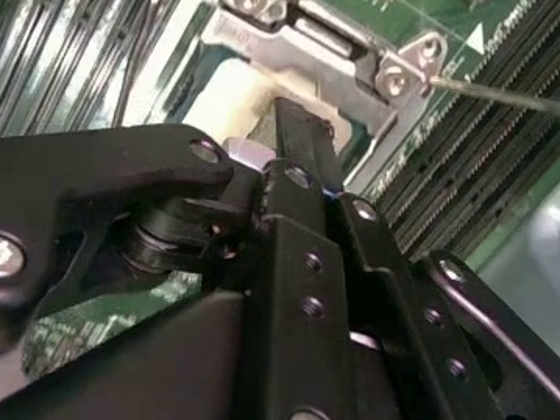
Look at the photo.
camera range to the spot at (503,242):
0.212 m
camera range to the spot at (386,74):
0.170 m
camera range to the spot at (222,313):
0.085 m
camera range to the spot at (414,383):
0.085 m
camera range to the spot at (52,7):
0.158 m
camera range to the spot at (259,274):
0.090 m
